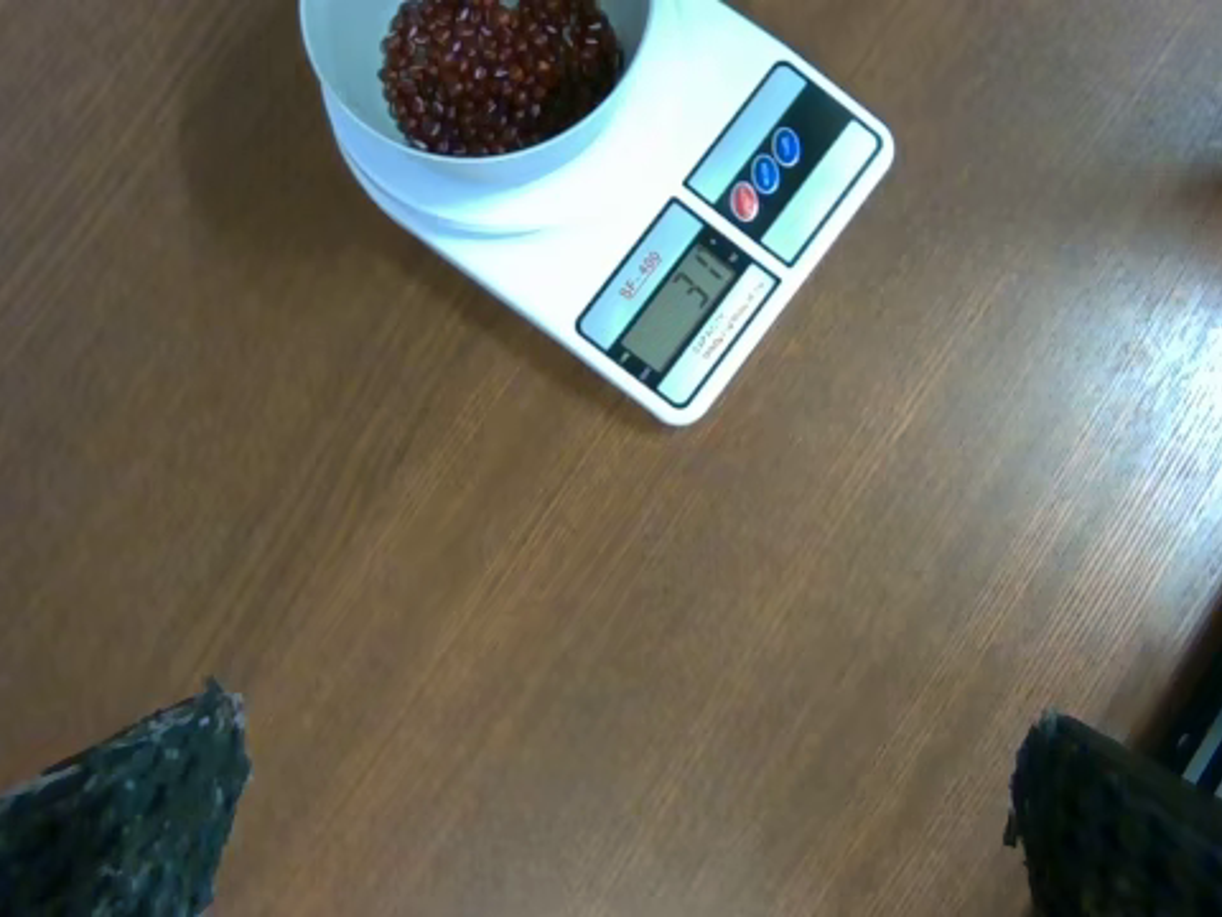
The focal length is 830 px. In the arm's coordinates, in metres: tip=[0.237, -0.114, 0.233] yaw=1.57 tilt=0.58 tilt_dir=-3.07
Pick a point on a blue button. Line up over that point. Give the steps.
Blue button: pixel (785, 141)
Going straight down, the gripper lands at: (670, 615)
Offset right in the picture ≈ 0.047 m
Offset up in the picture ≈ 0.193 m
Picture right, in the arm's axes = (cos(yaw), sin(yaw)) = (cos(1.57), sin(1.57)) = (0.001, 1.000)
Picture up, in the arm's axes = (-sin(yaw), cos(yaw)) = (-1.000, 0.001)
Move = offset right × picture right + offset up × picture up = 0.047 × (0.001, 1.000) + 0.193 × (-1.000, 0.001) = (-0.193, 0.047) m
Goal = tip + move = (0.237, -0.114) + (-0.193, 0.047) = (0.044, -0.067) m
Length of the move = √((-0.193)² + 0.047²) = 0.199 m
Lined up before moving (within 0.02 m)? 0.199 ≥ 0.02, so no
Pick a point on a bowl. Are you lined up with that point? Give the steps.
Bowl: pixel (344, 62)
Going straight down, the gripper lands at: (670, 615)
Offset right in the picture ≈ -0.116 m
Offset up in the picture ≈ 0.199 m
Picture right, in the arm's axes = (cos(yaw), sin(yaw)) = (cos(1.57), sin(1.57)) = (0.001, 1.000)
Picture up, in the arm's axes = (-sin(yaw), cos(yaw)) = (-1.000, 0.001)
Move = offset right × picture right + offset up × picture up = -0.116 × (0.001, 1.000) + 0.199 × (-1.000, 0.001) = (-0.199, -0.116) m
Goal = tip + move = (0.237, -0.114) + (-0.199, -0.116) = (0.038, -0.230) m
Length of the move = √((-0.199)² + (-0.116)²) = 0.230 m
Lined up (within 0.02 m)? 0.230 ≥ 0.02, so no
